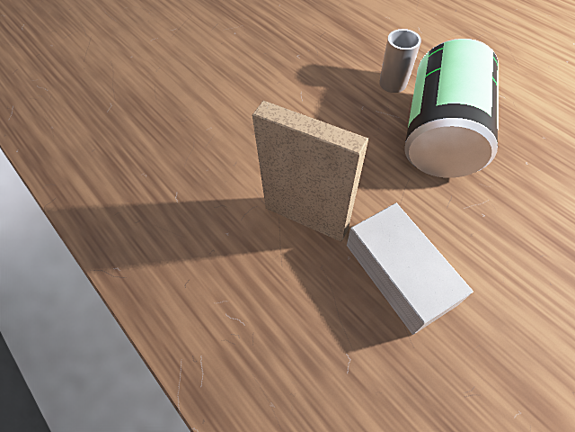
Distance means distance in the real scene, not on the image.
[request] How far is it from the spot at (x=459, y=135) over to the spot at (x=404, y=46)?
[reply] 14.6 cm
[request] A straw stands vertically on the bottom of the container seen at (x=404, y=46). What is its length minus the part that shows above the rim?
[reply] 5.2 cm
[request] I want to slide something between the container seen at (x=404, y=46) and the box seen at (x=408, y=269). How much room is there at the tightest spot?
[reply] 16.2 cm
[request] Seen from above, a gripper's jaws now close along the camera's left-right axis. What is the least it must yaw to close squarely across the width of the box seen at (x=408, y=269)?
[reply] 28°
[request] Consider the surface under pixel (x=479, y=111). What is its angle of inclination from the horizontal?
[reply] 18°
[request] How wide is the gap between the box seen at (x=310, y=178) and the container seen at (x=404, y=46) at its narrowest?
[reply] 17.5 cm
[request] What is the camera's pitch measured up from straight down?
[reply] 30°
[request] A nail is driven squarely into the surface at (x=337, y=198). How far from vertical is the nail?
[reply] 90°
